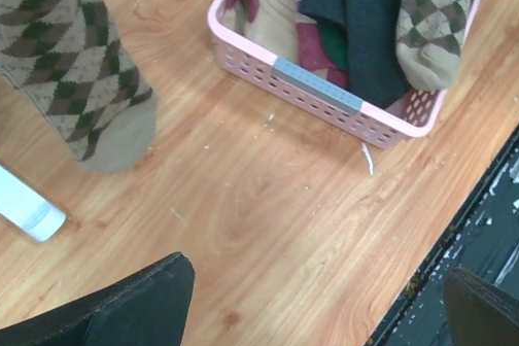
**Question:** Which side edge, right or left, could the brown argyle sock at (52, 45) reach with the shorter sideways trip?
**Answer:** left

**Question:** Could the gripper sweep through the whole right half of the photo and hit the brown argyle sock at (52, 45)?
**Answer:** no

